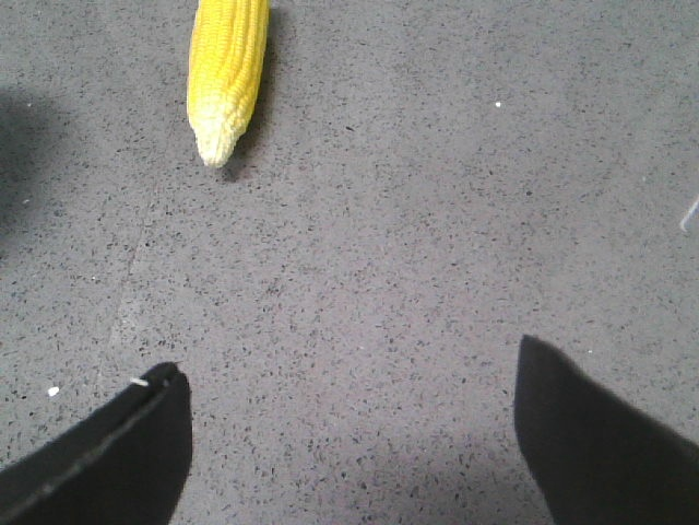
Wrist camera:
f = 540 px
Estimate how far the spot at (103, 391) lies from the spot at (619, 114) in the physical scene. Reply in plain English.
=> The distance is about 35.9 centimeters.
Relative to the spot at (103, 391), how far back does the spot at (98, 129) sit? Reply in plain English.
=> Just about 9.8 centimeters.
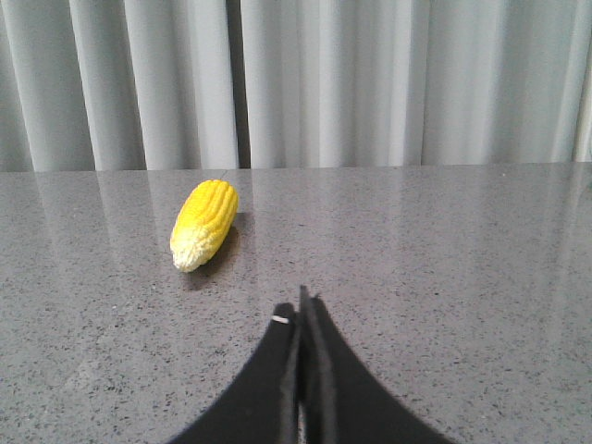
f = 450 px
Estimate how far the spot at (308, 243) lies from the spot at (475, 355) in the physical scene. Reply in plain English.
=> The distance is about 19.8 centimeters.
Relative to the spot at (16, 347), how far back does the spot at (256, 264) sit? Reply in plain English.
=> Just about 10.2 centimeters.
